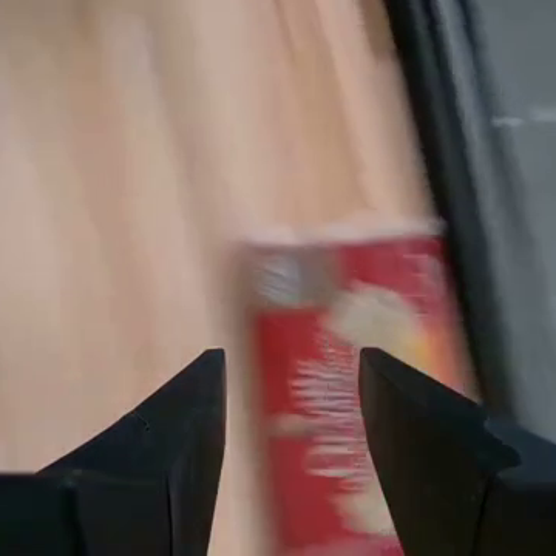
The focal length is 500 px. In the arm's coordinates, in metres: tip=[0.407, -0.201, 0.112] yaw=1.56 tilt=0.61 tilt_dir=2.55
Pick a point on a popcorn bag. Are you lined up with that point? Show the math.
Popcorn bag: at (349, 292)
Spot straight below the gripper: (183, 359)
Offset right in the picture ~ 0.074 m
Offset up in the picture ~ 0.031 m
Picture right, in the arm's axes = (cos(yaw), sin(yaw)) = (cos(1.56), sin(1.56)) = (0.011, 1.000)
Picture up, in the arm's axes = (-sin(yaw), cos(yaw)) = (-1.000, 0.011)
Move = offset right * picture right + offset up * picture up = 0.074 * (0.011, 1.000) + 0.031 * (-1.000, 0.011) = (-0.030, 0.074) m
Target = tip + move = (0.407, -0.201) + (-0.030, 0.074) = (0.377, -0.127) m
Distance to move = sqrt((-0.030)**2 + 0.074**2) = 0.080 m
Lined up (within 0.02 m)? 0.080 >= 0.02, so no
